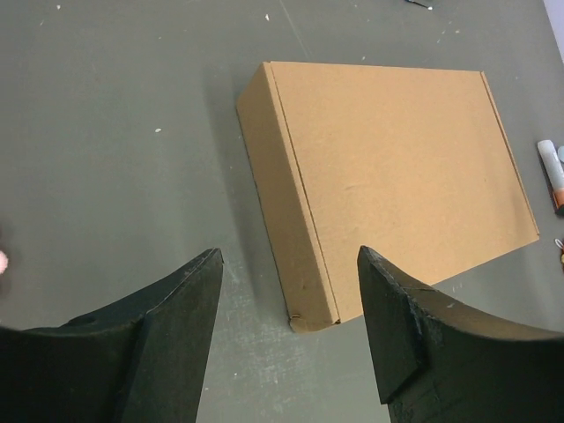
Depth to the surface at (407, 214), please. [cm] 26.4 cm
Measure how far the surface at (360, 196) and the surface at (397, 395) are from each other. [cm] 16.6 cm
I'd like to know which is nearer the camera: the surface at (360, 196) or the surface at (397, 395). the surface at (397, 395)
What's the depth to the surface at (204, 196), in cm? 26.0 cm
